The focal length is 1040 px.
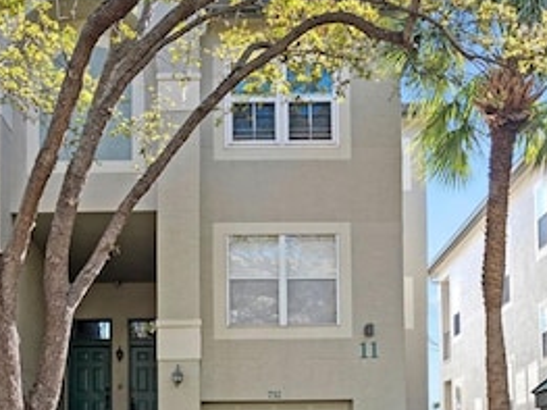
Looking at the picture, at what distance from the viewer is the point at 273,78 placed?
513 inches

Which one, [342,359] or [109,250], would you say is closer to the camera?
[109,250]

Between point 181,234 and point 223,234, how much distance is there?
695 millimetres

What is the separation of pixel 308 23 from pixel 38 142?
253 inches

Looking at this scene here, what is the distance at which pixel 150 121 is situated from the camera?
1417 centimetres

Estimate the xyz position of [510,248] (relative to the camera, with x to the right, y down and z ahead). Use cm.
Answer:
(595, 112, 2663)

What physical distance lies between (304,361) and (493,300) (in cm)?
294

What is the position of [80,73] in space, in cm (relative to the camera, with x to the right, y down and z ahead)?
(-183, -124, 986)

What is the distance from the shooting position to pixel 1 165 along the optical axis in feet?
50.2

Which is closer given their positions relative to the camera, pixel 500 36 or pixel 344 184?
pixel 500 36

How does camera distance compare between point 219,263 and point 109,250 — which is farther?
point 219,263

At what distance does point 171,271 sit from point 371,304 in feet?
9.87

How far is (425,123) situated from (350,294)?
9.23 feet

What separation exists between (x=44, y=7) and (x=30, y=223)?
4825 millimetres

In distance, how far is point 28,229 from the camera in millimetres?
9921

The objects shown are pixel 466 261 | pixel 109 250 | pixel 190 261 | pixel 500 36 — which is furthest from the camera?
pixel 466 261

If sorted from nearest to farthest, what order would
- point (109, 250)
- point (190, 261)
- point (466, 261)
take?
1. point (109, 250)
2. point (190, 261)
3. point (466, 261)

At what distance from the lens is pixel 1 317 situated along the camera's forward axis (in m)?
9.54

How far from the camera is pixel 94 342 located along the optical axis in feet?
60.9

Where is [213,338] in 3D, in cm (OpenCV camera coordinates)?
(-90, 198, 1537)

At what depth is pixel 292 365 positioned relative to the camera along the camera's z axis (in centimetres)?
1538

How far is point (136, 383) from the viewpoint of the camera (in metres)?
18.4

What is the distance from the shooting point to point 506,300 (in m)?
26.6
